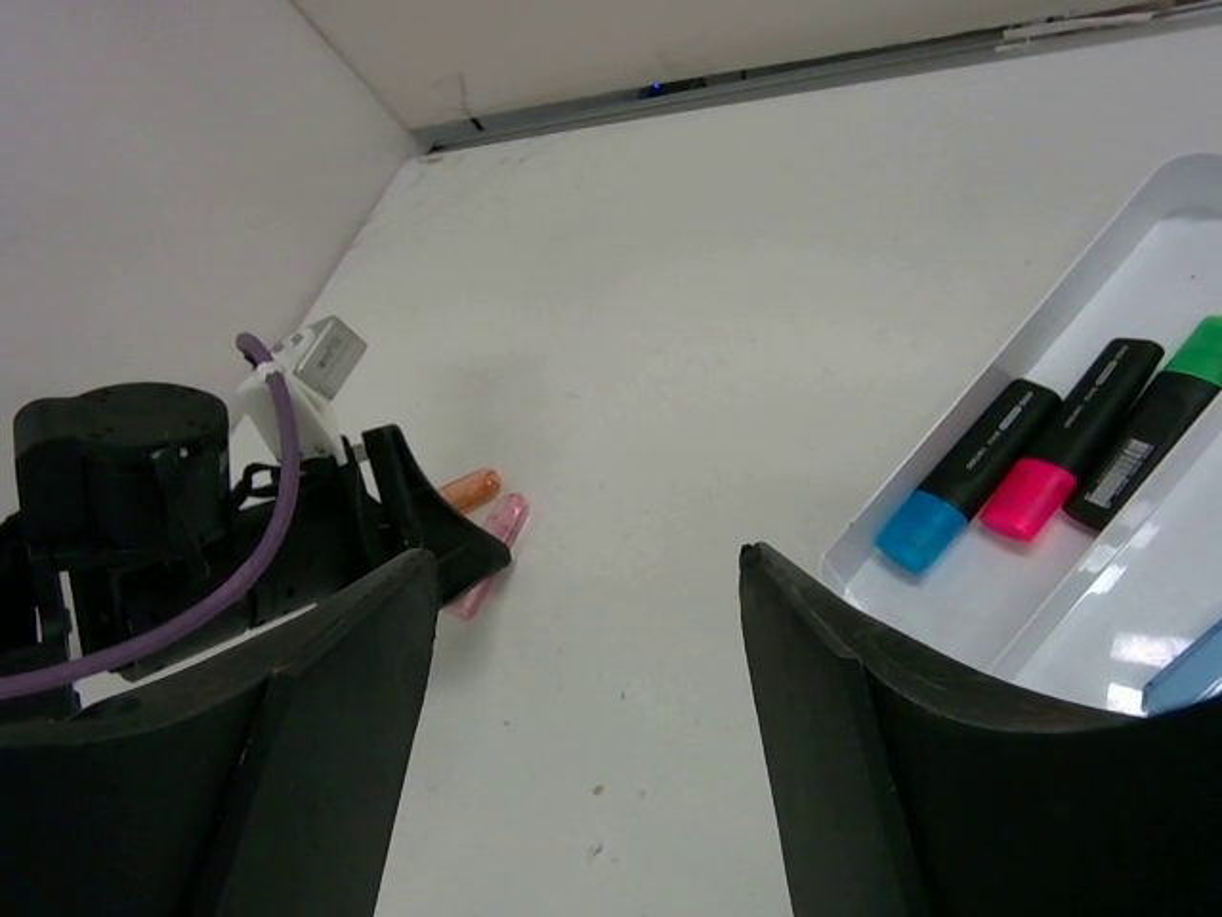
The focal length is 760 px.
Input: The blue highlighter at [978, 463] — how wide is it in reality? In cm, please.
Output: 2.6 cm
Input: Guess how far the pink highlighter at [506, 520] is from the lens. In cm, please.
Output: 48.0 cm
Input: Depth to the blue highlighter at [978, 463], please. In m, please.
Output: 0.335 m
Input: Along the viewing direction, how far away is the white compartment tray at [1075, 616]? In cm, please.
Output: 29.9 cm
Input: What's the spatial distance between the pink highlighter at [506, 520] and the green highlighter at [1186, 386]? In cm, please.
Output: 35.6 cm
